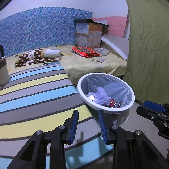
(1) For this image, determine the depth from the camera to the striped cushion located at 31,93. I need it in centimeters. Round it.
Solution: The camera is 24 centimeters from the striped cushion located at 31,93.
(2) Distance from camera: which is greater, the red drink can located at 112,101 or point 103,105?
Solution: The red drink can located at 112,101 is deeper.
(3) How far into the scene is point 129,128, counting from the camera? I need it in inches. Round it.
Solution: Close to 25 inches.
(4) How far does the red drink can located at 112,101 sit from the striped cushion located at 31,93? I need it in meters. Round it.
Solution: Roughly 0.32 meters in a straight line.
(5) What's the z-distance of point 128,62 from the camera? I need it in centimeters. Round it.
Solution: Roughly 91 centimeters from the viewpoint.
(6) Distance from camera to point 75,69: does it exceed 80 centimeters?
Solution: No
